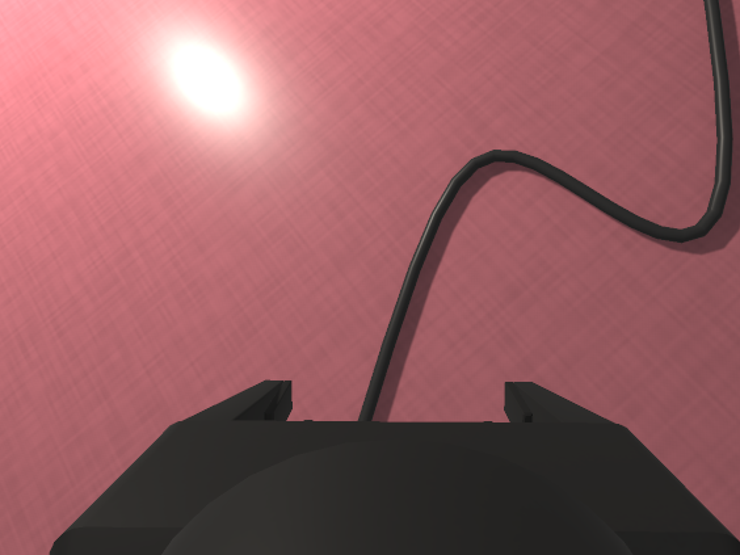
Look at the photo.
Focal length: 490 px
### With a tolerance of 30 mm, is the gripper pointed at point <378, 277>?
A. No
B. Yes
B.

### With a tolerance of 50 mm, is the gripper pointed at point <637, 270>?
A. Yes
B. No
B.

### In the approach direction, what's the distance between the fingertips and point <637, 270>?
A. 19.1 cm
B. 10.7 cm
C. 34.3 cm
B.

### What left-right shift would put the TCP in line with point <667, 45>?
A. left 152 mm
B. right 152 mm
B.

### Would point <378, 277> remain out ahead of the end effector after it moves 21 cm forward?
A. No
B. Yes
A.

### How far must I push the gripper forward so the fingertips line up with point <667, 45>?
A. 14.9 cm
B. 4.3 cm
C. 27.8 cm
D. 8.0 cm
A.

